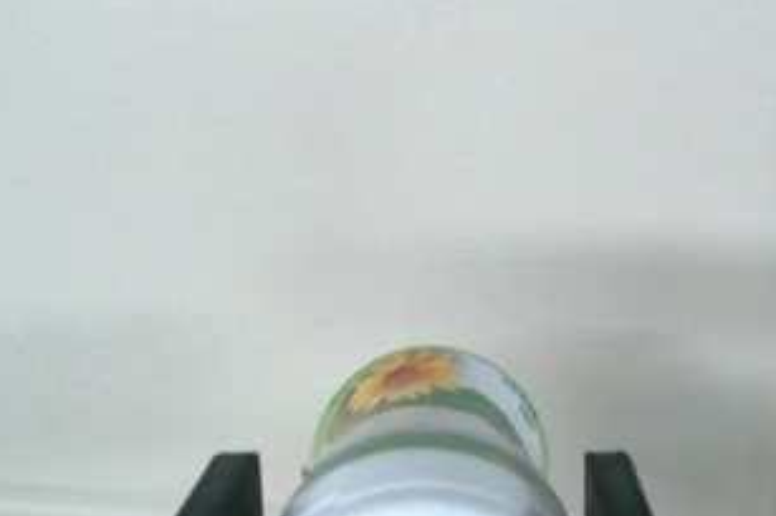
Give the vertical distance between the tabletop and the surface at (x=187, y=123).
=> About 0 millimetres.
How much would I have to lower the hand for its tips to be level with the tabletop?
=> About 196 millimetres.
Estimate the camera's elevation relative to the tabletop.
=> About 344 millimetres.
